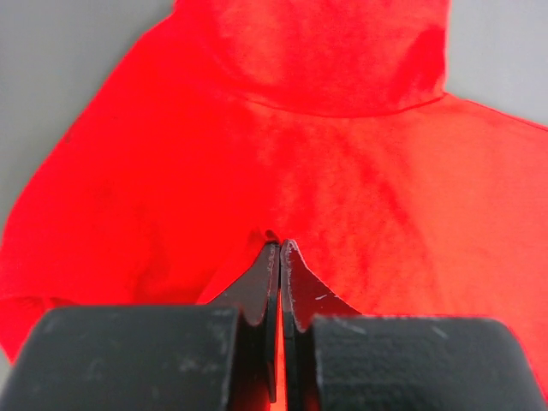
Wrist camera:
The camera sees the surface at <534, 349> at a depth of 0.299m.
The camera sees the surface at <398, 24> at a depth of 0.226m.
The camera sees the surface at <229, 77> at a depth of 0.199m.
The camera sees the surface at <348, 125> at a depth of 0.225m.
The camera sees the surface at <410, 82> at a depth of 0.234m.
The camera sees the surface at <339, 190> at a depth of 0.229m.
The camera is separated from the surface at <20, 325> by 0.184m.
